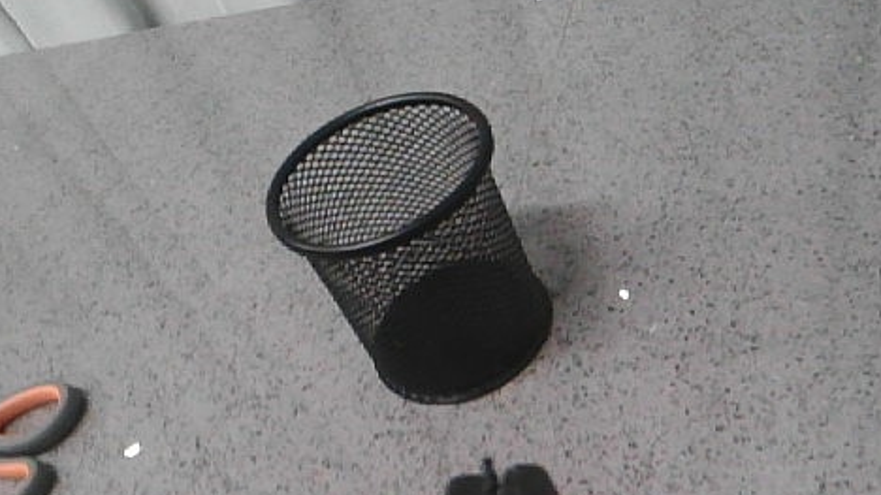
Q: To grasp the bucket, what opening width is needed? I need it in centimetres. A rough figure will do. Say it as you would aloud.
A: seven centimetres
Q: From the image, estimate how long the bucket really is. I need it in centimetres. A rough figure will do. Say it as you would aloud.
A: twelve centimetres
